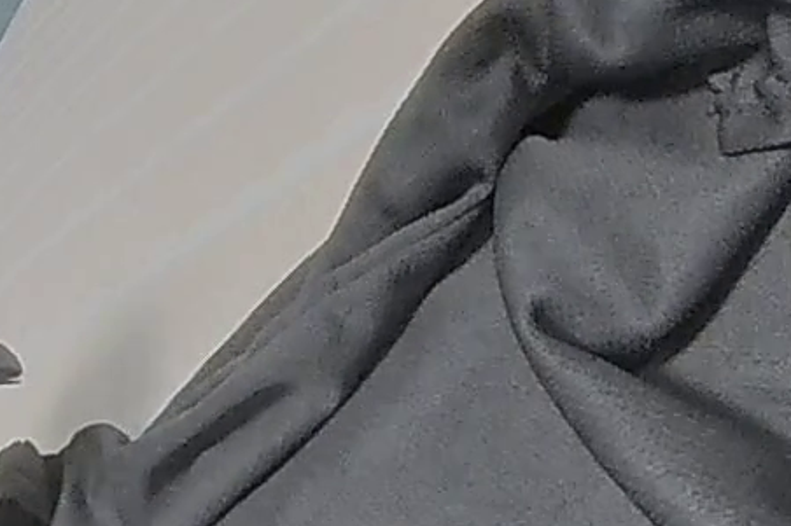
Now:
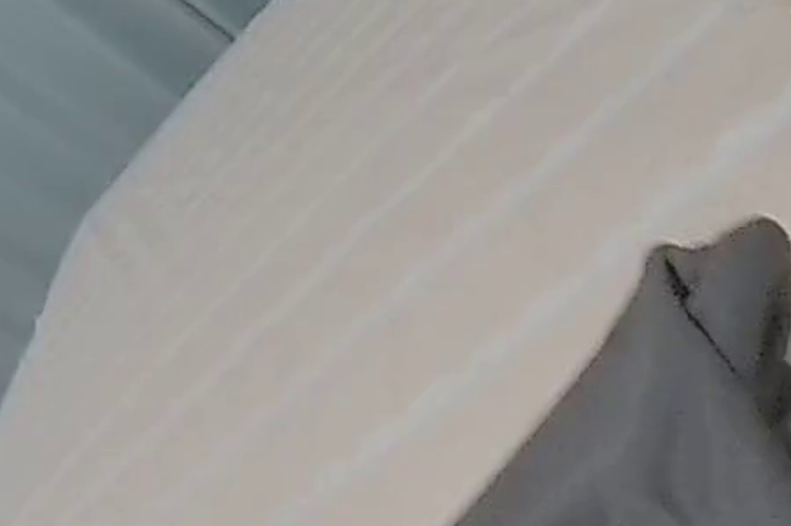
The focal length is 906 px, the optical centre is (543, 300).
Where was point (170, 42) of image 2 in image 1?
out of view
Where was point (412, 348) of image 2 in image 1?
out of view
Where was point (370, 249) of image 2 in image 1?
out of view
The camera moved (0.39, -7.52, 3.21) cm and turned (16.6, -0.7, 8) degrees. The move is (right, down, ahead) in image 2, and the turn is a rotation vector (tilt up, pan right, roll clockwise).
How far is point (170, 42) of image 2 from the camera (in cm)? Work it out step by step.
Match in image 1: out of view, so can't triangulate
Estimated depth: about 146.3 cm
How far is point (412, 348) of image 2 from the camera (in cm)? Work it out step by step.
Match in image 1: out of view, so can't triangulate
Estimated depth: about 35.5 cm
